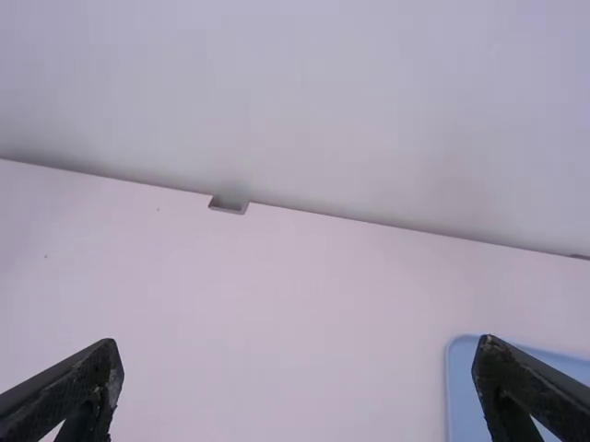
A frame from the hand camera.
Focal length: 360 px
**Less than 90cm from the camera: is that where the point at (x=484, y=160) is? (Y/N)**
Y

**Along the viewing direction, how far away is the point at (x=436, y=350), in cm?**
I'd estimate 45.4cm.

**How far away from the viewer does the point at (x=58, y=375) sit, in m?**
Around 0.072m.

